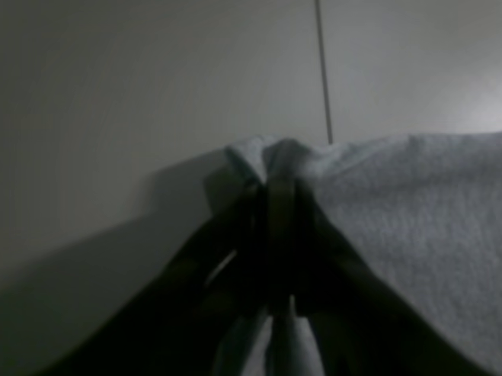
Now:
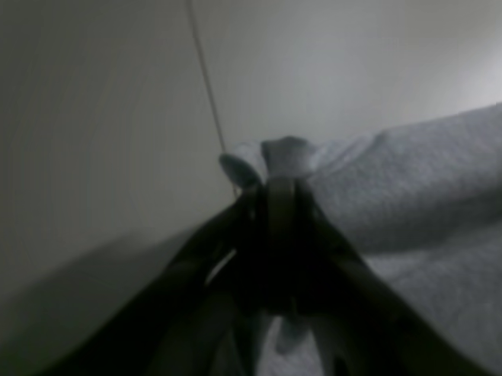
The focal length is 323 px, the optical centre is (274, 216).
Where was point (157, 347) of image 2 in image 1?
on the gripper
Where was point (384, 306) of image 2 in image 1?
on the gripper
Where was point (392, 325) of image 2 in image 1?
on the gripper
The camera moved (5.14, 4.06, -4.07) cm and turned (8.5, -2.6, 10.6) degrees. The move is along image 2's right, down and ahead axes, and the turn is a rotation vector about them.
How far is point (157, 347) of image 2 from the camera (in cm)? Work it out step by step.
In image 1: it moves with the camera, so can't triangulate
Depth ~ 5.3 cm
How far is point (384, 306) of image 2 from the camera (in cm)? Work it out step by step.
In image 1: it moves with the camera, so can't triangulate
Depth ~ 6.3 cm
